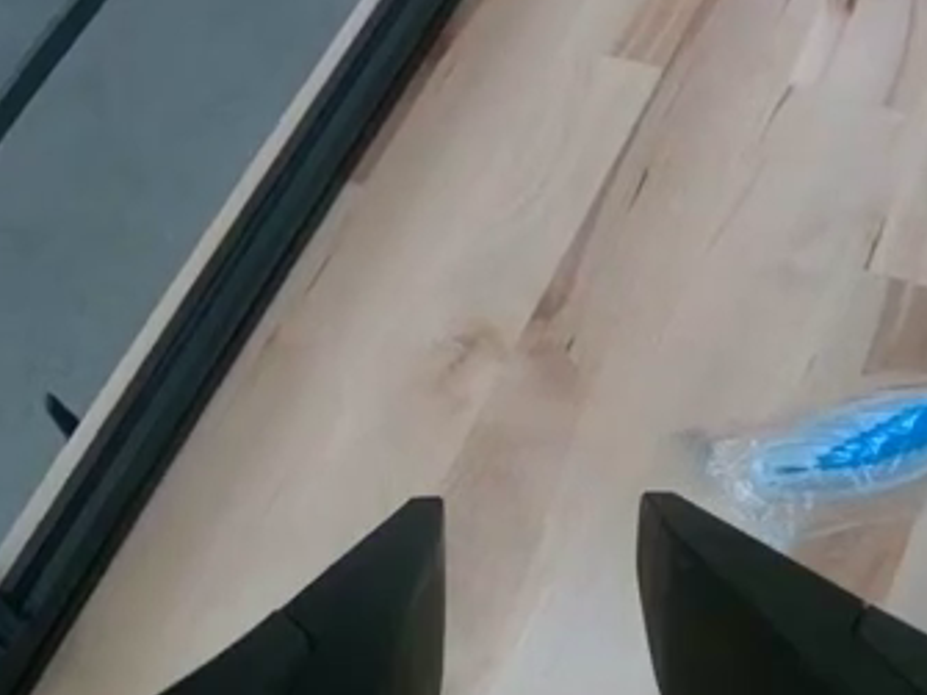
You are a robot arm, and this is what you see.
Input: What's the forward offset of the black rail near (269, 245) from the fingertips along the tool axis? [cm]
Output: The forward offset of the black rail near (269, 245) from the gripper's fingertips along the gripper's axis is 23.3 cm.
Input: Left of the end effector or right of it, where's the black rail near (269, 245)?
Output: To reach the black rail near (269, 245), the hand has to go left.
